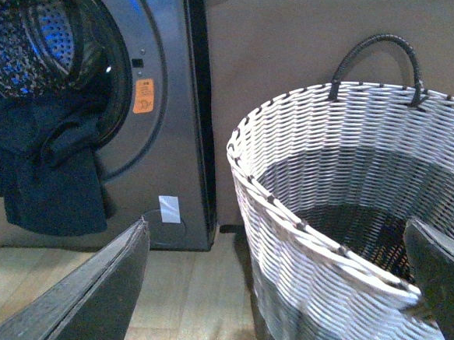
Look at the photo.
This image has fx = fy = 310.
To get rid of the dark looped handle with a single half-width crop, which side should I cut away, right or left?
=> right
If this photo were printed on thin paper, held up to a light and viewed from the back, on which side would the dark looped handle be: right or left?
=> left
